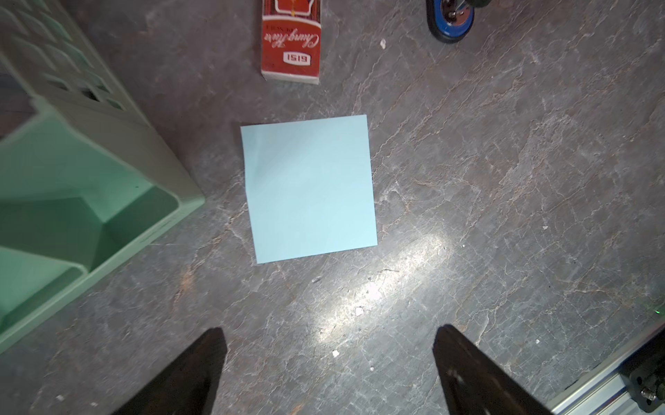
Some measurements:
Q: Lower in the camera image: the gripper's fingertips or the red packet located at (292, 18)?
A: the gripper's fingertips
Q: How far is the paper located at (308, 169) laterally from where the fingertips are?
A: 2.0 cm to the left
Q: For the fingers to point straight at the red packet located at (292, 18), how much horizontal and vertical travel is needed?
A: 3.0 cm to the left, 12.9 cm up
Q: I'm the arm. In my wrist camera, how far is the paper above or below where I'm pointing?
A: 1.8 cm up
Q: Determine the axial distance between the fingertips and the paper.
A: 14.7 cm
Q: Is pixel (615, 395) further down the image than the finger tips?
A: yes
